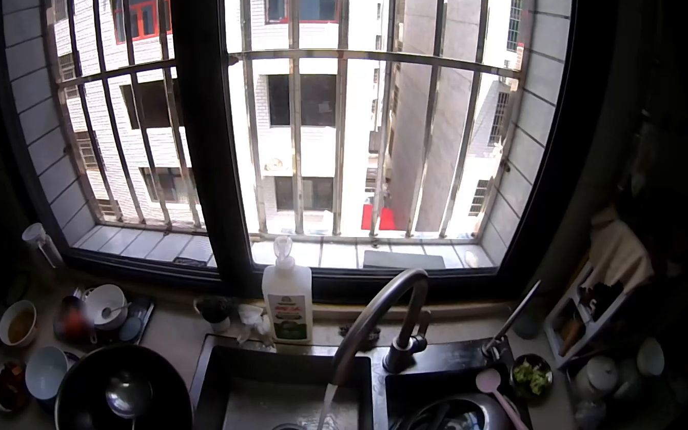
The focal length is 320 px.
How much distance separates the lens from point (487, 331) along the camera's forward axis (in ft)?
2.30

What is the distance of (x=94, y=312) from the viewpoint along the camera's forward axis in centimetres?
60.6

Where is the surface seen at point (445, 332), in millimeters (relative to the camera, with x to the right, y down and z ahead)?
(254, 293, 719)

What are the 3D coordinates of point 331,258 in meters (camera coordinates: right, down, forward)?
(-0.034, 0.120, 0.870)

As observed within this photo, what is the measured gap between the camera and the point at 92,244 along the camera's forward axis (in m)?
0.80

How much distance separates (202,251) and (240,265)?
28.8cm

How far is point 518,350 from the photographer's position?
64.9 cm

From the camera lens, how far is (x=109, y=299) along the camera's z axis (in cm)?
63.2

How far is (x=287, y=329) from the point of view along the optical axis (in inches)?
24.71

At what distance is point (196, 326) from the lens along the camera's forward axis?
2.196 feet

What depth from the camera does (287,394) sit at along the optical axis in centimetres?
69.5

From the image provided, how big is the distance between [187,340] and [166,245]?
35.7cm

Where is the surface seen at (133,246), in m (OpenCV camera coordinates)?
(-0.668, 0.114, 0.847)

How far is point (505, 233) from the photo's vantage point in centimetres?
81.8

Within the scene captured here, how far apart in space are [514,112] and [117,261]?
1166mm
